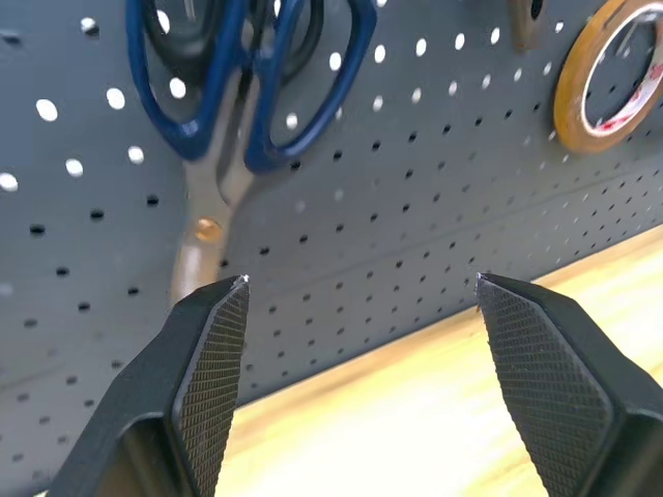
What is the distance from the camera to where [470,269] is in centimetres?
33.6

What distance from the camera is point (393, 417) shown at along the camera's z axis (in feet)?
0.968

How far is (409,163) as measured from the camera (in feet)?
0.782

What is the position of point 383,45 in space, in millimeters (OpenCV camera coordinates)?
(25, -95, 188)

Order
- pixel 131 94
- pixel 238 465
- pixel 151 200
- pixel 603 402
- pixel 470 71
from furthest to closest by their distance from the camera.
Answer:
1. pixel 238 465
2. pixel 470 71
3. pixel 151 200
4. pixel 131 94
5. pixel 603 402

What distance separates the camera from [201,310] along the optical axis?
0.261ft

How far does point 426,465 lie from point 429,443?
1.5cm

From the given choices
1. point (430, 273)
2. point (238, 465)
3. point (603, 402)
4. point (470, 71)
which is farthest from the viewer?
point (430, 273)

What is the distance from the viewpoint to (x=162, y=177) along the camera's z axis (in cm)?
17.7

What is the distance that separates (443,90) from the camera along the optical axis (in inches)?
8.60

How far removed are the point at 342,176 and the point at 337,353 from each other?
0.160 metres

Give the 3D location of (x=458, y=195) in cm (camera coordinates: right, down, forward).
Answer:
(8.6, -3.7, 27.5)

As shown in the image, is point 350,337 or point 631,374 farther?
point 350,337

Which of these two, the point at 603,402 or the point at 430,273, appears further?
the point at 430,273

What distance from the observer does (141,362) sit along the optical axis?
6.7 centimetres

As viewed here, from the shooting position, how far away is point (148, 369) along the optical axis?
6.6 cm

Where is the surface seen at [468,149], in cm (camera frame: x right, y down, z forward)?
(8.6, -6.2, 25.4)

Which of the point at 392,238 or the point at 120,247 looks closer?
the point at 120,247

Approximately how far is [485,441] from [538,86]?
237 mm

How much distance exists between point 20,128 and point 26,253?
0.188 feet

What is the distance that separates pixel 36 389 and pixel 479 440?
279 millimetres

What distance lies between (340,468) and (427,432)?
66 mm

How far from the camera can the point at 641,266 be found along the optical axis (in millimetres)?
396
